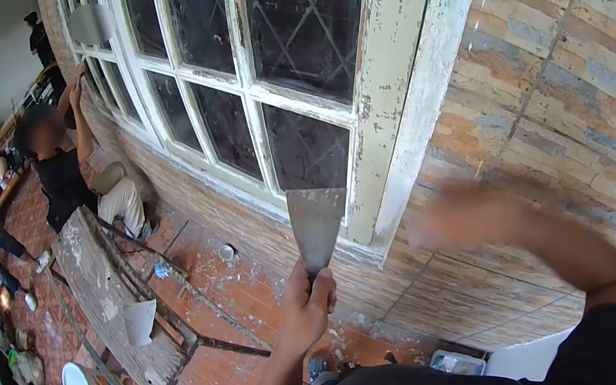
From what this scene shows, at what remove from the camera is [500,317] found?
709mm

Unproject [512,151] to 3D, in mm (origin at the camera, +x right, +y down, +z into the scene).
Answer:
(277, -54, 313)

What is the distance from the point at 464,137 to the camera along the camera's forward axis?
347 millimetres

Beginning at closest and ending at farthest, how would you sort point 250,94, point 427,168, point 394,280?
point 427,168
point 250,94
point 394,280

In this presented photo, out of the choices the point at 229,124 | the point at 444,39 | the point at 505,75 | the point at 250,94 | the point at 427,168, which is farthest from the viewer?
the point at 229,124

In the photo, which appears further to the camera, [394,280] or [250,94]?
[394,280]

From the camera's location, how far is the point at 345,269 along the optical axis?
0.946 metres

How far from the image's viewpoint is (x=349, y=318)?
135.5cm

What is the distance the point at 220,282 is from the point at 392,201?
130.7 cm

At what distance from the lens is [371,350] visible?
1235 millimetres

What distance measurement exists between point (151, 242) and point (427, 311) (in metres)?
1.691

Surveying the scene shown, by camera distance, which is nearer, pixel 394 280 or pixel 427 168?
pixel 427 168

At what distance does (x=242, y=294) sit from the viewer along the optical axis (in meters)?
1.490

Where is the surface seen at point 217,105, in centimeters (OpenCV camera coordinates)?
(-23.6, -21.0, 67.0)

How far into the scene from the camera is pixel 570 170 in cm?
26.8

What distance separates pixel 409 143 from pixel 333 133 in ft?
0.504

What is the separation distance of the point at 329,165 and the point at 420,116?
0.846 ft

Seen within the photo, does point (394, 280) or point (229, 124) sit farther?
point (394, 280)

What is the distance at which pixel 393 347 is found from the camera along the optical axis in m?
1.228

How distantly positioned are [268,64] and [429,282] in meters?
0.688

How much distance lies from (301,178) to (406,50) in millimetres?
440

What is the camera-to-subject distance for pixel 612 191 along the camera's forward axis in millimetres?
238

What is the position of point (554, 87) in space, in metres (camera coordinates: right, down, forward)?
(0.275, -0.119, 0.215)
